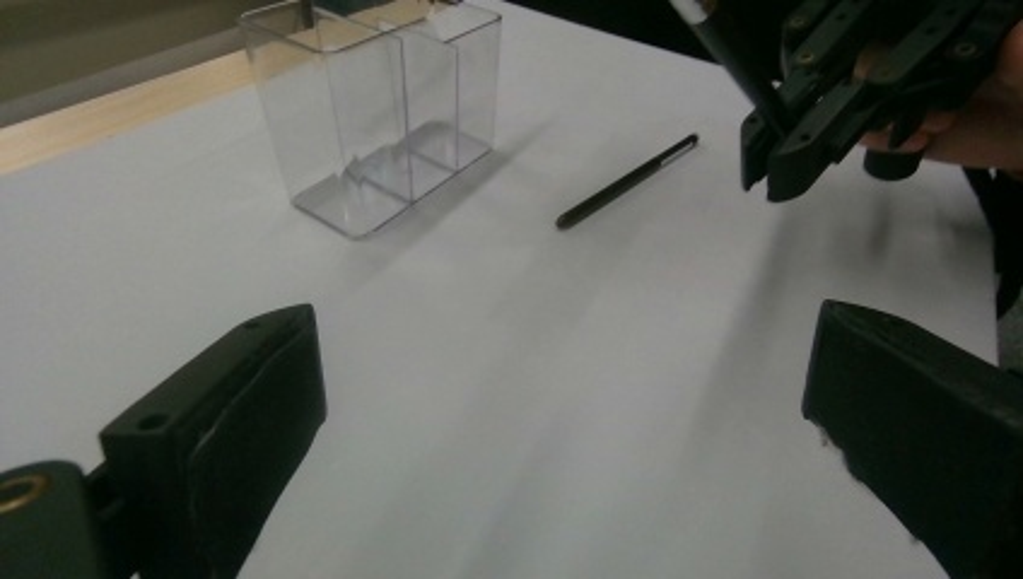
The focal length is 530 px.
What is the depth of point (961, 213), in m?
0.345
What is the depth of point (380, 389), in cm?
21.8
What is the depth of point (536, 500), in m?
0.191
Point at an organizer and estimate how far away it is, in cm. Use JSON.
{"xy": [375, 71], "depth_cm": 23.3}
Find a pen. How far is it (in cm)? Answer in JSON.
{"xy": [611, 191], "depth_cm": 32.4}
